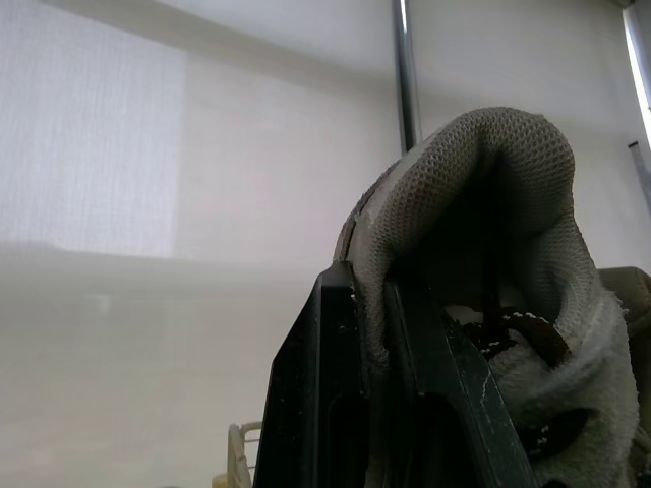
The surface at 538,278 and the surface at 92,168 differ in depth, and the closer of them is the surface at 538,278.
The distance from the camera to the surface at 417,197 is 7.7 centimetres.
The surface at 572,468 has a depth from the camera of 7.0 centimetres.
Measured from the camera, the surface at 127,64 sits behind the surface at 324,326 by 70.6 centimetres.
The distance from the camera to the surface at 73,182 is 70.1 centimetres.
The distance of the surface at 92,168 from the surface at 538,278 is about 80.0 centimetres.
